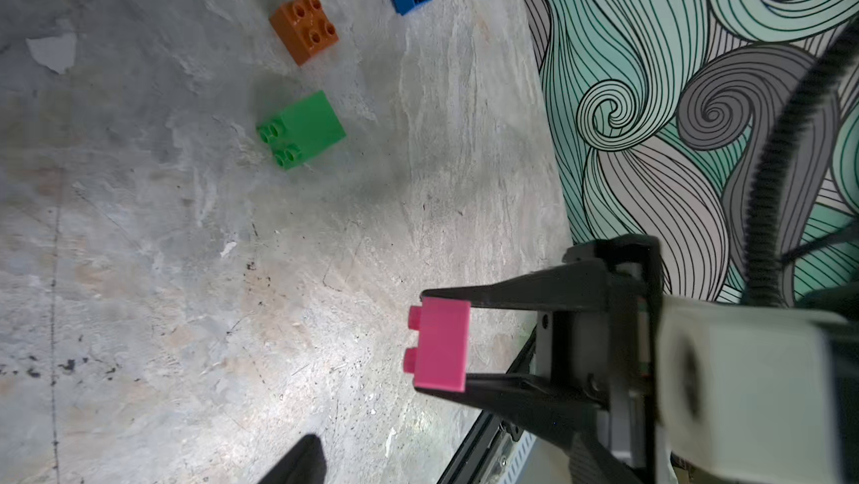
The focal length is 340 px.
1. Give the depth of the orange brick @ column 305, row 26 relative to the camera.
243 mm
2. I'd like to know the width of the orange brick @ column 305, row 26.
38 mm
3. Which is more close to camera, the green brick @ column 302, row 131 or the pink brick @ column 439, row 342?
the pink brick
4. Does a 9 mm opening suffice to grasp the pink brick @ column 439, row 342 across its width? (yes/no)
no
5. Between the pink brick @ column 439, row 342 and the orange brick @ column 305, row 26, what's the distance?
237 mm
